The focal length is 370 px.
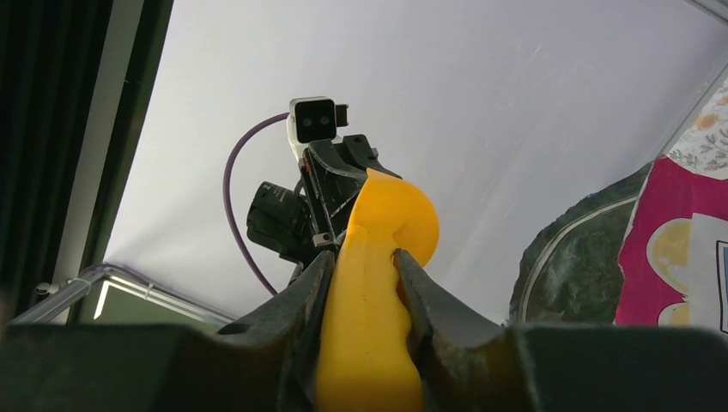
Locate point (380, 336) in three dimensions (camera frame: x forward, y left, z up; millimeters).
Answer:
(85, -3, -29)

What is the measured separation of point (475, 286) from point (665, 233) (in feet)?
2.034

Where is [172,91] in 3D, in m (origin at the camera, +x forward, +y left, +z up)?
(0.736, 0.389, 0.237)

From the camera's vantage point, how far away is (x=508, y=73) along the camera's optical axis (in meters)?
0.699

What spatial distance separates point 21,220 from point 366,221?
2681mm

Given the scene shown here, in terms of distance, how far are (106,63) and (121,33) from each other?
18.2cm

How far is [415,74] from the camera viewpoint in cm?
70.7

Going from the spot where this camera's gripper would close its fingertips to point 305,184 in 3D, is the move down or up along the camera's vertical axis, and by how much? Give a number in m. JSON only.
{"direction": "up", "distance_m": 0.042}

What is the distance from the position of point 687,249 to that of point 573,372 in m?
0.305

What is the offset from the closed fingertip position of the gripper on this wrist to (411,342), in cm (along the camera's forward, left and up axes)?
(-6.5, -1.1, -1.2)

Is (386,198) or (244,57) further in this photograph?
(244,57)

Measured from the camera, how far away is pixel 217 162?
0.783m

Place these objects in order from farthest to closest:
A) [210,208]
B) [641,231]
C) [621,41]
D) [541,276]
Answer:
1. [210,208]
2. [621,41]
3. [541,276]
4. [641,231]

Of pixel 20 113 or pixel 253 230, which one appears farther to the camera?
pixel 20 113

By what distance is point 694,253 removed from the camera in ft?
0.829

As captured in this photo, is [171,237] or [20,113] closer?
[171,237]

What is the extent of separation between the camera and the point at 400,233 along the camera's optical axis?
6.81 inches

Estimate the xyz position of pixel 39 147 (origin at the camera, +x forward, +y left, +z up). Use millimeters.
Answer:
(1906, 1702, 327)

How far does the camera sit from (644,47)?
67.3 cm

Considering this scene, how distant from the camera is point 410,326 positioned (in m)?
0.089

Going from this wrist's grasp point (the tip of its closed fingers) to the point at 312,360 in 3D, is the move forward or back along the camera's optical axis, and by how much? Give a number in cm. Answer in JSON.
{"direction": "back", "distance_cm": 6.9}

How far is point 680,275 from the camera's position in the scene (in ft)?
0.819

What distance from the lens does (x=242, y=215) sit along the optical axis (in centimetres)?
82.5

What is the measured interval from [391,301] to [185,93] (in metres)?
0.778

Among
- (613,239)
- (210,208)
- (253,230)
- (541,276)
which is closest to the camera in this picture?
(613,239)

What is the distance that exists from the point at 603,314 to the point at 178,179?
2.610 ft

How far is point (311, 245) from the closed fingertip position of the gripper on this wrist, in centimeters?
27.8
